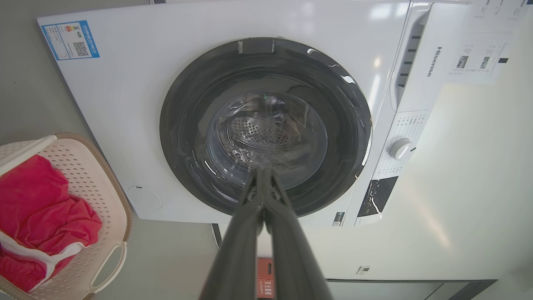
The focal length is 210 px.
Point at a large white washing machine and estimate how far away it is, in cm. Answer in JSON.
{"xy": [225, 88], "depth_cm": 45.9}
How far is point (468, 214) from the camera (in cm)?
89.2
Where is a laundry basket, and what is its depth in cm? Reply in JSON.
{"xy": [67, 149], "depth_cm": 40.5}
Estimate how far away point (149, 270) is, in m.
0.913
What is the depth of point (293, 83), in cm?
44.6
